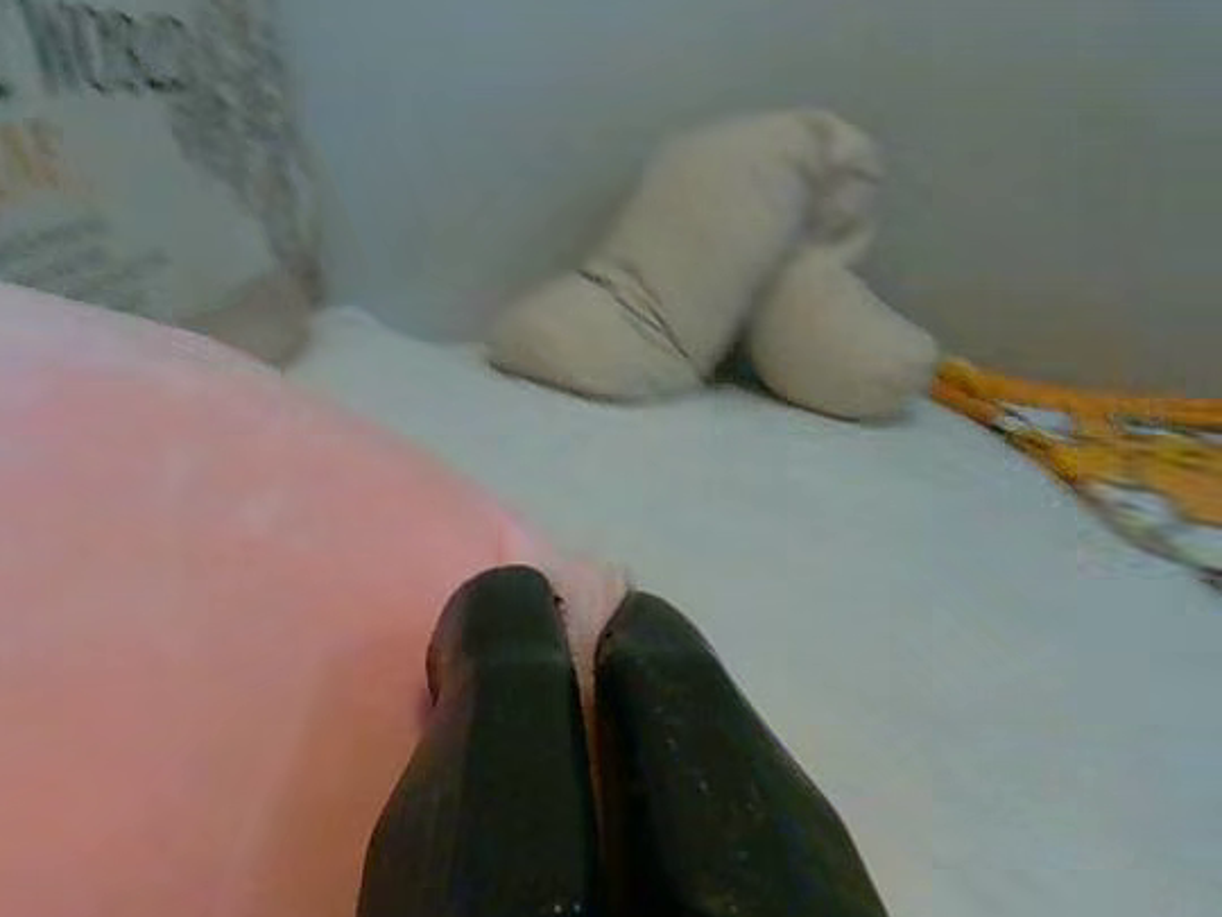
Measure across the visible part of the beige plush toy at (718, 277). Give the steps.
Physical span ≈ 25.7 cm
Opposite edges: (711, 375), (731, 122)
Span in pixels = √((731 - 711)² + (375 - 122)²) = 254 px
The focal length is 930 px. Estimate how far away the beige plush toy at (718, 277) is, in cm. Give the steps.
Depth = focal length · physical span / span in pixels = 930 · 25.7 / 254 = 94.1 cm
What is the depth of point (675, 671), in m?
0.075
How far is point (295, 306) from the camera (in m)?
1.039
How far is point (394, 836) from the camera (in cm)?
6.4
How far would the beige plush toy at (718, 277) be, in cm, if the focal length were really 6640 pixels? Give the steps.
Depth = focal length · physical span / span in pixels = 6640 · 25.7 / 254 = 671.8 cm
